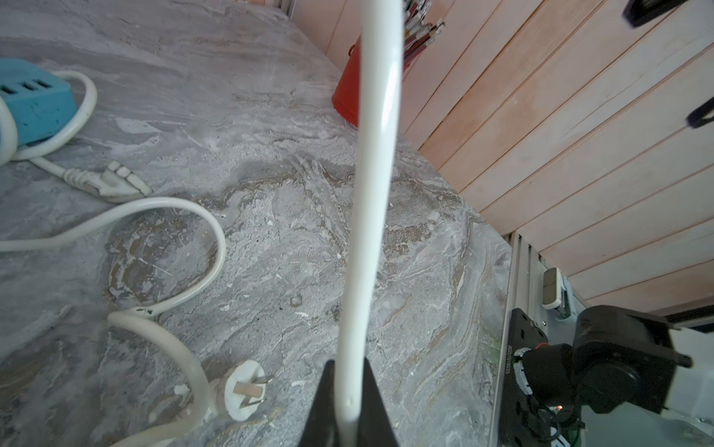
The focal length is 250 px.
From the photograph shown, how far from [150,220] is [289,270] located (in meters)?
0.127

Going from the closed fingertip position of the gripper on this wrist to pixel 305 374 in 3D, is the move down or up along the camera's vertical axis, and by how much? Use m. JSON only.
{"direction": "down", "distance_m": 0.067}

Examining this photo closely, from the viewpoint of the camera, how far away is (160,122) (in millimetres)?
268

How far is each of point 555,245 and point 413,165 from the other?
359 millimetres

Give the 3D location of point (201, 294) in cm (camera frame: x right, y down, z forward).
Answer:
(-12.4, 5.1, 20.8)

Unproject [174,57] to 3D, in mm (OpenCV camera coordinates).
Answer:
(-226, -207, 322)

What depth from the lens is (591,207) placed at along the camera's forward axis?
1.567 ft

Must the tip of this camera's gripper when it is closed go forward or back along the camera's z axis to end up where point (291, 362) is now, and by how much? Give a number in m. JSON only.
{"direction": "forward", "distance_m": 0.120}

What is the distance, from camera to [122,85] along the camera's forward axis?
267 mm

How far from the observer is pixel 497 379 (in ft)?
1.052

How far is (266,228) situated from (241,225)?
0.024m

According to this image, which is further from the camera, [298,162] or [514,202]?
[514,202]

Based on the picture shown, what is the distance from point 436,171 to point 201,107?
417 millimetres

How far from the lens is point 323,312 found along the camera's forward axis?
0.251 meters

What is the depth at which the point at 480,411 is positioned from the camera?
11.20 inches

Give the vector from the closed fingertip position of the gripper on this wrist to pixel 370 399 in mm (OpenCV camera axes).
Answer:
(6, -5, -24)

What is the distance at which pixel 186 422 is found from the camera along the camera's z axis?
155 millimetres

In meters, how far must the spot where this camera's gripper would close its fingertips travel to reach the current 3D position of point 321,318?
0.158

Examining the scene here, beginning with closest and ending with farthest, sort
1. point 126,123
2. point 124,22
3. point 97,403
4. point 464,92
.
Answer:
point 97,403 → point 126,123 → point 124,22 → point 464,92

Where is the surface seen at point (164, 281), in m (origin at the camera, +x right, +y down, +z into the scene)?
(-0.149, 0.040, 0.201)

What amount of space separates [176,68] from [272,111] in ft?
0.395

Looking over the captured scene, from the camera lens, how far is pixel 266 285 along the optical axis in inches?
9.33

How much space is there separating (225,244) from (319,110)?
0.285 m

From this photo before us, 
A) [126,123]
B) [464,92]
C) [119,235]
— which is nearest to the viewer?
[119,235]

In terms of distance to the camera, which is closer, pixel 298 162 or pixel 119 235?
pixel 119 235

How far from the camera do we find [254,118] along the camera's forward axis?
338 mm

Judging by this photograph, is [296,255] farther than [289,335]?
Yes
